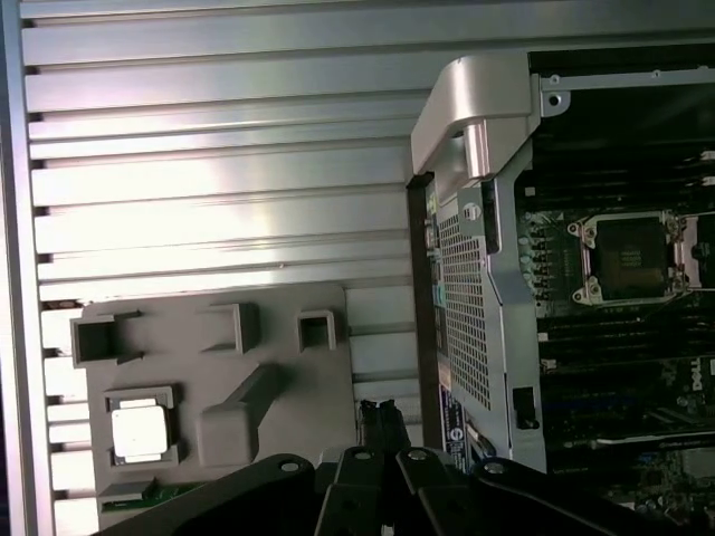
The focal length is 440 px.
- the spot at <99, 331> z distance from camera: 35.1 centimetres
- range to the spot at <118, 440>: 34.7 centimetres
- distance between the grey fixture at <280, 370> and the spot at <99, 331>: 14.7 centimetres
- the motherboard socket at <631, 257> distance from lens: 35.9 centimetres
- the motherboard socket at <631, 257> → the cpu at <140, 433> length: 42.1 centimetres
